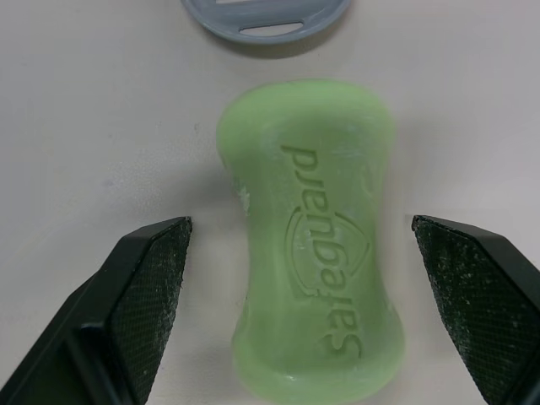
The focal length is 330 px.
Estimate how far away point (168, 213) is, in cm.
10.1
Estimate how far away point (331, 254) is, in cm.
8.0
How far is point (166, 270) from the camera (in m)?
0.08
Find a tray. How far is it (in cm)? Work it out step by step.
Pixel: (266, 18)
Endpoints: (197, 22), (335, 22)
Span in pixels = 335 − 197 = 138 px
Physical span ≈ 4.1 cm
Depth = focal length × physical span / span in pixels = 330 × 4.1 / 138 = 9.8 cm
